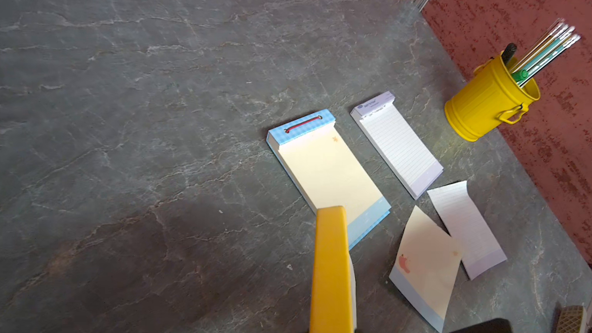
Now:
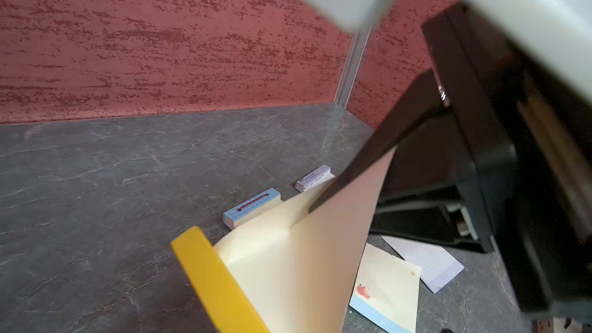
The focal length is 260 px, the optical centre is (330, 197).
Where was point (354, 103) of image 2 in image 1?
[434, 9]
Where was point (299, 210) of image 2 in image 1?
moved
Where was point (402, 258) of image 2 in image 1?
[448, 233]
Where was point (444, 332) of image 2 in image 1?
on the gripper
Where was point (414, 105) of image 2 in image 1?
moved
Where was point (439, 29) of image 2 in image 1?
moved
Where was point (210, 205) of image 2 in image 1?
[251, 113]
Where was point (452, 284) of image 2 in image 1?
[489, 273]
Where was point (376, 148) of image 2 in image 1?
moved
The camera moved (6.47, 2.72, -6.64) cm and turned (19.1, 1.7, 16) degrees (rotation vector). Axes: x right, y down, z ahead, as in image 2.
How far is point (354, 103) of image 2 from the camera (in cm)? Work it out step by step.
Same point in image 1: (434, 9)
Lens distortion: small, but non-square pixels can throw off triangulation
Depth by eye: about 87.6 cm
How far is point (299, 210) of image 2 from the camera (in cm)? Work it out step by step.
Same point in image 1: it moved, so can't triangulate
Depth by eye: about 13.4 cm
